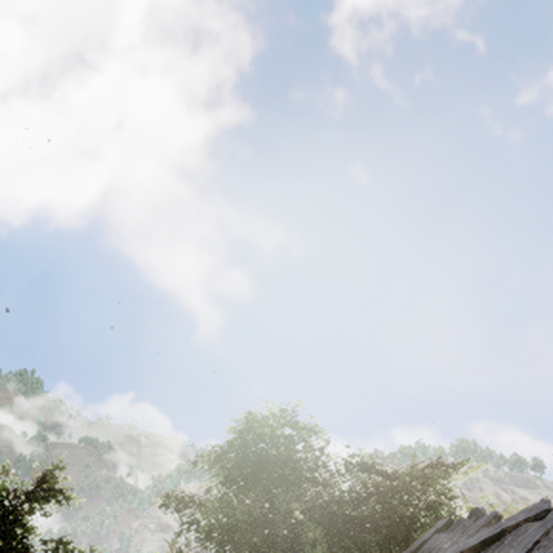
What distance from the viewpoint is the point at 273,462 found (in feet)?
56.6

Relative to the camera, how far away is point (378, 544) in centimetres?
1646

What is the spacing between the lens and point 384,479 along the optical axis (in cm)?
1699

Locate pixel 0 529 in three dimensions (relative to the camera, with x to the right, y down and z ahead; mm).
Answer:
(-7669, 6809, 16830)

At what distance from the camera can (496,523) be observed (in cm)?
1026

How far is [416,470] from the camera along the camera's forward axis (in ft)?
53.5

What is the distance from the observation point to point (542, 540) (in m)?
8.24

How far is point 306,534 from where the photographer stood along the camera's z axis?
1438 centimetres

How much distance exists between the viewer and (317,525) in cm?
1517

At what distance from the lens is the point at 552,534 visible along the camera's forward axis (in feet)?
26.9

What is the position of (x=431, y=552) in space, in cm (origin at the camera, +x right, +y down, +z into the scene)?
(227, 424, 1082)
